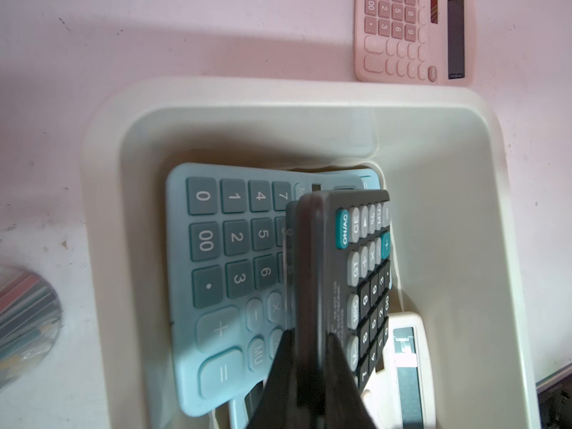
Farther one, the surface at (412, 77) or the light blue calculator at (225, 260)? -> The surface at (412, 77).
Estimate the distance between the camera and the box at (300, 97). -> Approximately 10.6 cm.
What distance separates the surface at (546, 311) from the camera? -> Approximately 34.0 cm.
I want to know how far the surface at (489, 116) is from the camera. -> Approximately 13.7 cm.
